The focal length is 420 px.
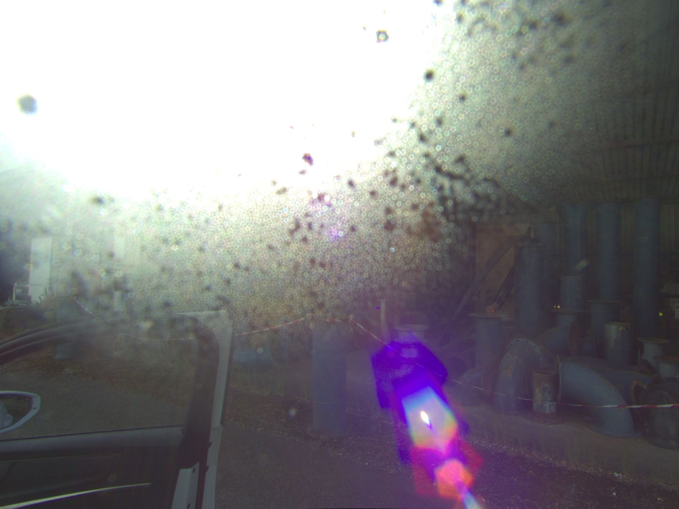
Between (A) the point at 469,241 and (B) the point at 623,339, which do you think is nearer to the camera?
(B) the point at 623,339

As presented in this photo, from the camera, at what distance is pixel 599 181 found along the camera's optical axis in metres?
13.0

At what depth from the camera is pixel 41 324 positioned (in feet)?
26.1

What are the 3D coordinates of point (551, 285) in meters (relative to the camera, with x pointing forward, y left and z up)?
(6.62, -3.43, -0.48)

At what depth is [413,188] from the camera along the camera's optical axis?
15653mm

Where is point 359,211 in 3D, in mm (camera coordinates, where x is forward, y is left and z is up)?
(20172, -961, 1972)

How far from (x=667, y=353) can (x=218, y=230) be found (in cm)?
1121

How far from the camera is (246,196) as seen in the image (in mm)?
18584

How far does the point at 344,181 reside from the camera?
15429mm

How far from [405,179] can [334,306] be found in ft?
24.6

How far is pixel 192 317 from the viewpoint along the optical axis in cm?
814

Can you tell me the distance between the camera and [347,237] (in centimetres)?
2227

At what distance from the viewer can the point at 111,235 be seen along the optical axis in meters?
12.2

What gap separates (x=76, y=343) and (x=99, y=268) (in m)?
3.29

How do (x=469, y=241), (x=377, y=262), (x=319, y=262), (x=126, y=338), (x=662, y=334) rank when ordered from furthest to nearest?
(x=377, y=262), (x=469, y=241), (x=319, y=262), (x=126, y=338), (x=662, y=334)

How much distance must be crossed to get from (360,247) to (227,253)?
49.8 feet

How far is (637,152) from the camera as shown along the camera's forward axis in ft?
35.8

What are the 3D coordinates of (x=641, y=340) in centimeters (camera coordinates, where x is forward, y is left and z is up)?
(583, -436, -119)

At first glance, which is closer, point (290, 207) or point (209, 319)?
point (209, 319)

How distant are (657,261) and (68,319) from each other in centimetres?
923

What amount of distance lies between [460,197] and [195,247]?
9.80 metres

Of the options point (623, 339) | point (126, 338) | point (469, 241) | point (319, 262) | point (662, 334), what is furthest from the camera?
point (469, 241)
